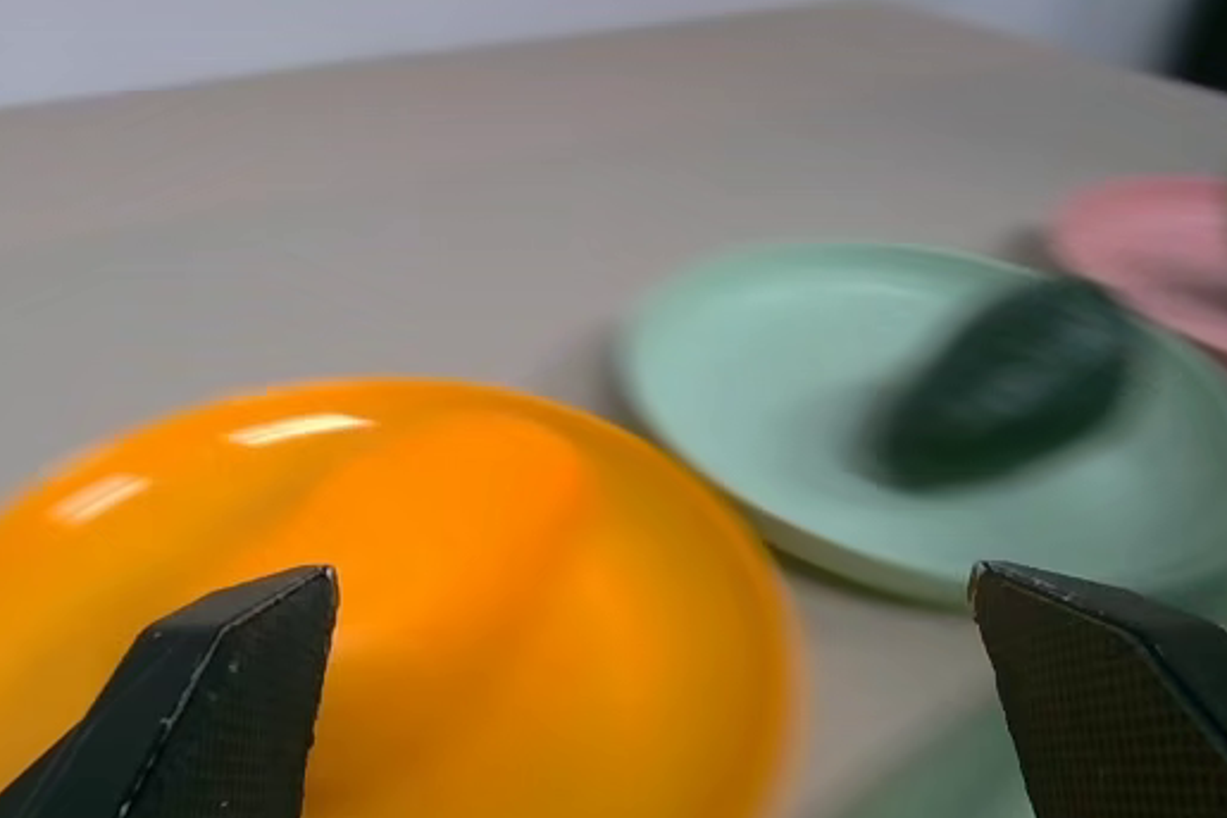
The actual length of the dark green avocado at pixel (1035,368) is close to 3.3 inches.
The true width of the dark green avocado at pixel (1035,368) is 1.7 inches.
